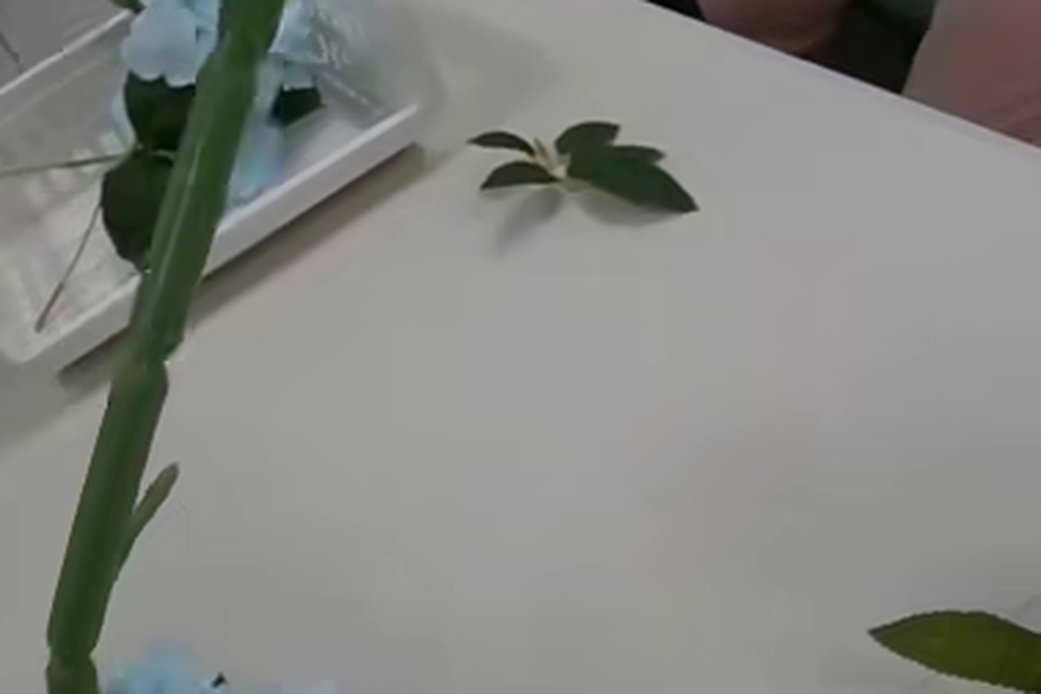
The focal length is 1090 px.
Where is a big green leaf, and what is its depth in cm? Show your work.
Location: (968, 645)
Endpoints: (969, 677), (985, 613)
Size in the image = sqrt((985 - 969)**2 + (677 - 613)**2) = 66 px
True size ~ 2.0 cm
Distance = focal length * true size / size in the image = 1090 * 2.0 / 66 = 33.0 cm
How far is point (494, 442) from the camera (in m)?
0.548
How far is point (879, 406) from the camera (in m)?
0.472
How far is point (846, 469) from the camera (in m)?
0.456
